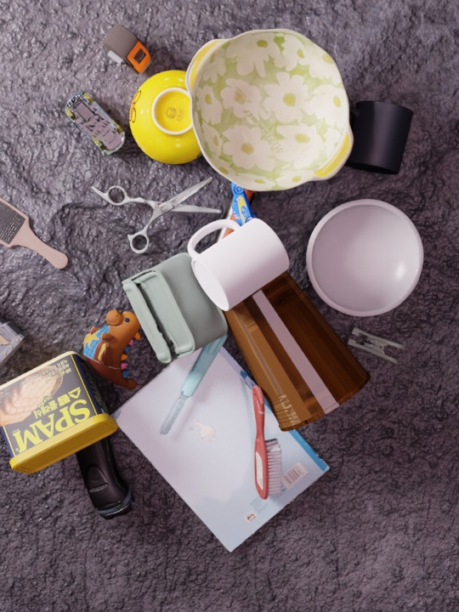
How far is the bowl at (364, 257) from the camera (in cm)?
101.3
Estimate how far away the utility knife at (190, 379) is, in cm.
103.1
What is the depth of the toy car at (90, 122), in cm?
100.1
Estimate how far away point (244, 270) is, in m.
0.901
